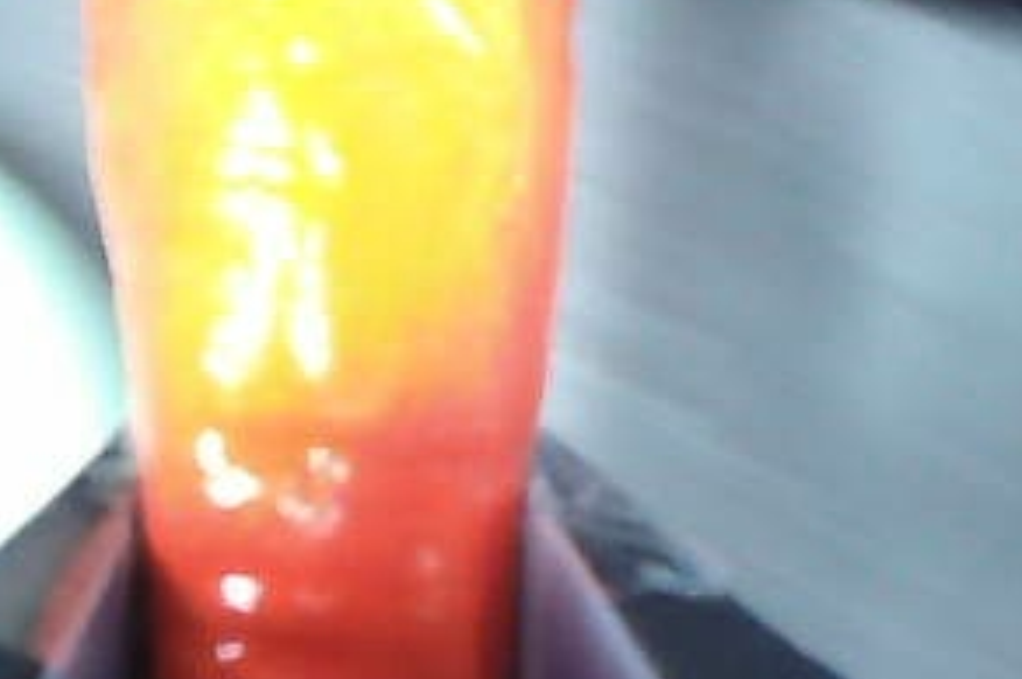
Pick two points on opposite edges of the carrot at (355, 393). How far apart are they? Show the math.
Real size ≈ 2.9 cm
Edge pixels: (131, 393), (537, 393)
Size in pixels = 537 - 131 = 406 px
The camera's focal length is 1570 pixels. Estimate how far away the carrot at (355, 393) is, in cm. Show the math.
Depth = focal length × real size / size in pixels = 1570 × 2.9 / 406 = 11.2 cm
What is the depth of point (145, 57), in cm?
11.3
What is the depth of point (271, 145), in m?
0.107
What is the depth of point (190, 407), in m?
0.108
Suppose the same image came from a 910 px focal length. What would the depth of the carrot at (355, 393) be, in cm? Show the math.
Depth = focal length × real size / size in pixels = 910 × 2.9 / 406 = 6.5 cm
